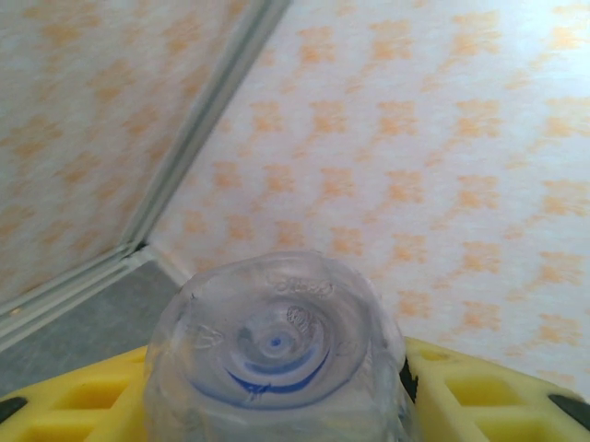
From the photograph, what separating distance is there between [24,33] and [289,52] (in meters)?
0.32

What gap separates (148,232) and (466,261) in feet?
1.82

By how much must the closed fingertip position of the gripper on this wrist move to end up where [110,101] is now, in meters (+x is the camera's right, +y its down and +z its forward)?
(-0.194, -0.163, 0.291)

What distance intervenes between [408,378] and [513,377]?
0.02 metres

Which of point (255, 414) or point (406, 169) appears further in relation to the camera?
point (406, 169)

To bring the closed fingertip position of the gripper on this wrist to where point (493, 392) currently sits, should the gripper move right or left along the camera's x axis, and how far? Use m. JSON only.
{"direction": "right", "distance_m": 0.038}

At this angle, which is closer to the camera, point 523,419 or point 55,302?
point 523,419

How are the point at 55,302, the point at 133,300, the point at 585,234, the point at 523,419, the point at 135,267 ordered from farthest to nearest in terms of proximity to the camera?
1. the point at 135,267
2. the point at 133,300
3. the point at 55,302
4. the point at 585,234
5. the point at 523,419

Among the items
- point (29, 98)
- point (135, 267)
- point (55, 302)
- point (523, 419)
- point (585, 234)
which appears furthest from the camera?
point (135, 267)

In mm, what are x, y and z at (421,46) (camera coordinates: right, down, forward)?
(159, -212, 435)

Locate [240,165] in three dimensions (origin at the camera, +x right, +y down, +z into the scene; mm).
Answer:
(-81, -91, 587)

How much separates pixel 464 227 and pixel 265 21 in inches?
14.97

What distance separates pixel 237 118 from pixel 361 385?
1.766ft

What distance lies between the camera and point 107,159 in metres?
0.46

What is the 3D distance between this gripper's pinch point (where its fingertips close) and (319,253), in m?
0.50

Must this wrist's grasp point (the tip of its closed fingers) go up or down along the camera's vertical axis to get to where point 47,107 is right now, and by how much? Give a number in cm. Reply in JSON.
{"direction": "up", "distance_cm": 13.9}

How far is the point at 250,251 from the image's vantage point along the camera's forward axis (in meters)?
0.64

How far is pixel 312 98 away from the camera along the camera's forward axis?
50.5cm

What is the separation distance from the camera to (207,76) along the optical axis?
0.50m

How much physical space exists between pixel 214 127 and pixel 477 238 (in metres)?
0.42

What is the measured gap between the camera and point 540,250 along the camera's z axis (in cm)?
46.3

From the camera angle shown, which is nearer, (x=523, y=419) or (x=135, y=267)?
(x=523, y=419)

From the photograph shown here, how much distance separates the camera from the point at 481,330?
0.53 m

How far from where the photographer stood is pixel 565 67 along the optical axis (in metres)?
0.39

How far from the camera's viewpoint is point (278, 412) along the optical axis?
0.06 meters

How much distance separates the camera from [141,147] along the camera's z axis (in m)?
0.50

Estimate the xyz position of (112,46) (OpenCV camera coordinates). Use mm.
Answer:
(-164, -162, 332)
